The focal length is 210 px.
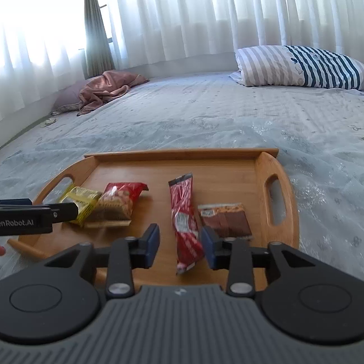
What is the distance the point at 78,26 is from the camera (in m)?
1.108

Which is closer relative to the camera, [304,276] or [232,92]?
[304,276]

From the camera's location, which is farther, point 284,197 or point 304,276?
point 284,197

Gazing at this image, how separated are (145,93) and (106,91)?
8.69 inches

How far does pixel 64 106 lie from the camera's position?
1064 mm

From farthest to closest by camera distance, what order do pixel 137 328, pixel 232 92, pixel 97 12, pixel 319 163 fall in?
pixel 97 12 → pixel 232 92 → pixel 319 163 → pixel 137 328

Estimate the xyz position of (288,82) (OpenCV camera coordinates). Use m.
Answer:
(0.508, -0.473, 0.821)

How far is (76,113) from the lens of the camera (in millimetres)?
958

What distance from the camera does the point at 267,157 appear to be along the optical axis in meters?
0.292

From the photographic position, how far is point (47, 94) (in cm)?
103.4

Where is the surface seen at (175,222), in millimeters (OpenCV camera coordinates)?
(-7, 42, 217)

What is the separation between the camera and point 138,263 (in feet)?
0.307

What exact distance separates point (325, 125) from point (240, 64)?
2.263 feet

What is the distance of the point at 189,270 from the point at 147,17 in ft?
5.514

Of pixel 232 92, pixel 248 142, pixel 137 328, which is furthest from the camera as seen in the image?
pixel 232 92

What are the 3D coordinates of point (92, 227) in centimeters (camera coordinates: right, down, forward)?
(-11.8, 6.1, 25.4)

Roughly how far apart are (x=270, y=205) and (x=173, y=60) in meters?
1.486

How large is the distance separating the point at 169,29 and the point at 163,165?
54.67 inches

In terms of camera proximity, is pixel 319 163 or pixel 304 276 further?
pixel 319 163

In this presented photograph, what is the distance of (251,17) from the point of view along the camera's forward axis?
1.020 metres

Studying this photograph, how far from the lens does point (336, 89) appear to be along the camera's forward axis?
2.445 ft

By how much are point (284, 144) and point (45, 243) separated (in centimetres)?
38.9

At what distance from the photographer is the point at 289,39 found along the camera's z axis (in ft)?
3.365
